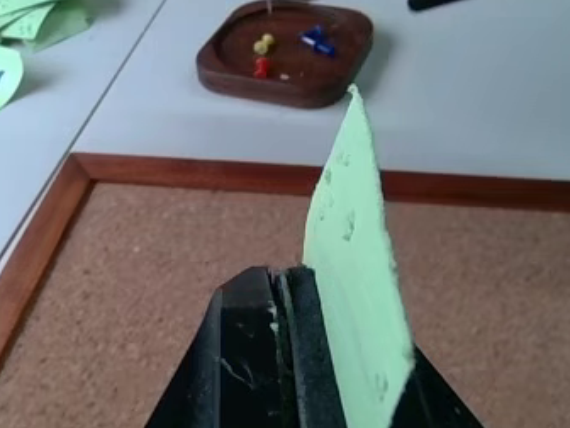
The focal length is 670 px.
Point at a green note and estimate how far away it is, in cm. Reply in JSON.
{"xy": [360, 235], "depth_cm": 7.3}
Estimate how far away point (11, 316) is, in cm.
25.7
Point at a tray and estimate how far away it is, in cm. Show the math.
Position in the image: (226, 63)
Opposite edges: (208, 41), (362, 64)
Size in pixels = √((362 - 208)² + (64 - 41)²) = 156 px
Real size ≈ 9.2 cm
Depth = focal length · real size / size in pixels = 670 · 9.2 / 156 = 39.5 cm
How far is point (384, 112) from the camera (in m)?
0.34
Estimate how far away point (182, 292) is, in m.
0.26
